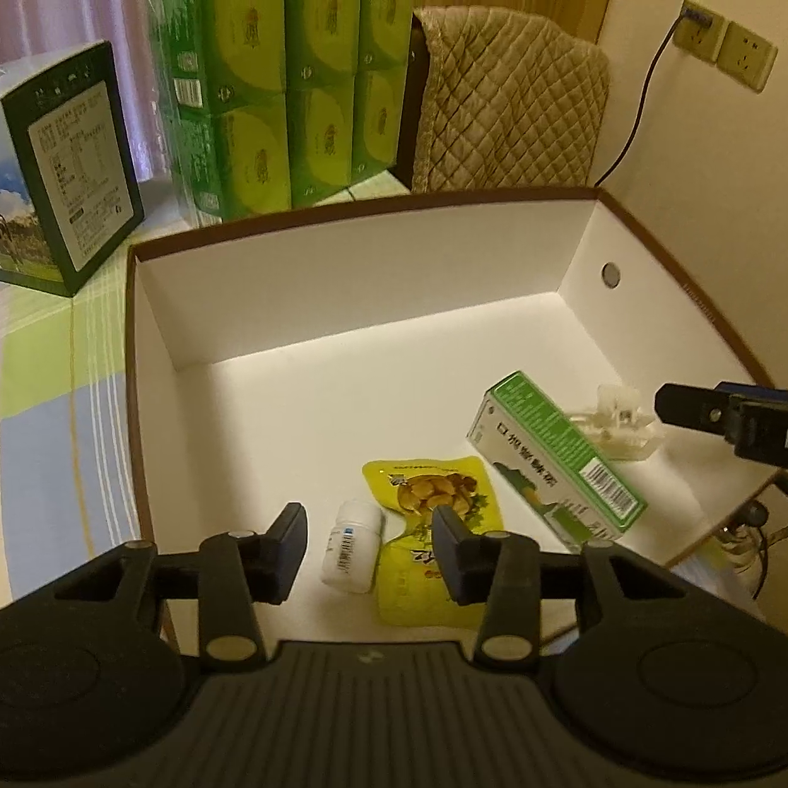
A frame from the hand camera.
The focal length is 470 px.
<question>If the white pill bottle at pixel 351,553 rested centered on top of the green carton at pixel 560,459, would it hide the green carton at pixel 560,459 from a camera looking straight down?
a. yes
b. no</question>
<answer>b</answer>
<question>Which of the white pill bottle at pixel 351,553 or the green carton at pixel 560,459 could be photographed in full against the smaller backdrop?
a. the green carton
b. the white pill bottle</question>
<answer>b</answer>
